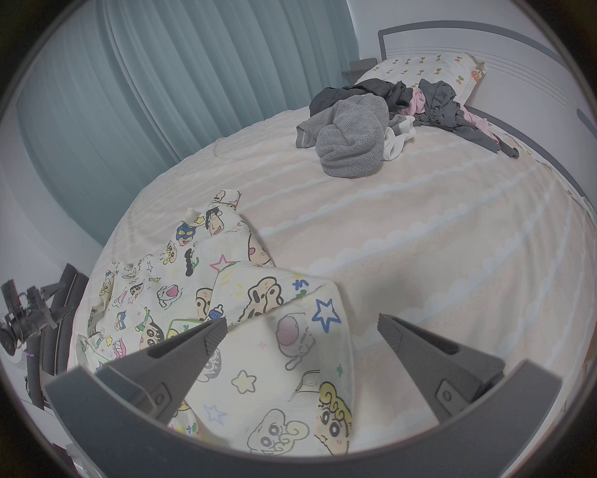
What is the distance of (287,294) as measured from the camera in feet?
0.418

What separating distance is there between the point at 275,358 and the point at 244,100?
1.430m

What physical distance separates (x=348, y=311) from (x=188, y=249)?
0.817ft

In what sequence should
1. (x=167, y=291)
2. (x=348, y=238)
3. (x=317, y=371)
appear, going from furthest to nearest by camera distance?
1. (x=167, y=291)
2. (x=348, y=238)
3. (x=317, y=371)

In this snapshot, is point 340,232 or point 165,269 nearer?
point 340,232

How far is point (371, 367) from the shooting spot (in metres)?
0.098

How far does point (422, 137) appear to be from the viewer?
28.2cm

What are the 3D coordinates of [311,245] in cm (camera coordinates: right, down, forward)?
(1.5, 0.7, 18.0)

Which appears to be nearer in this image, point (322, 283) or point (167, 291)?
point (322, 283)

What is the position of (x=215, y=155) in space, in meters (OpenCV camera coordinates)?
(-0.342, -0.345, 0.578)

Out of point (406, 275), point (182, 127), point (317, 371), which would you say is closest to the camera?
point (317, 371)

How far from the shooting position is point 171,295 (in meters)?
0.190

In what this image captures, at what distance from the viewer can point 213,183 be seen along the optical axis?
386 millimetres

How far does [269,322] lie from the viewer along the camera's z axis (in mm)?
138

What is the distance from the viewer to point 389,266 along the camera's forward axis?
141mm

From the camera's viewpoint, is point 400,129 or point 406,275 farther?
point 400,129

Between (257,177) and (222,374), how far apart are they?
1.096 ft

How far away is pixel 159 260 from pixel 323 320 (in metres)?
0.321

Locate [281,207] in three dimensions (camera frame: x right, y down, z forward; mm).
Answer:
(-25, -47, 237)

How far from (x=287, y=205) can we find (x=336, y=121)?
198mm

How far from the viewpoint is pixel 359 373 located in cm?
9.8

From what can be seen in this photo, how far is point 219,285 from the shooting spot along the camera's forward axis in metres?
0.158
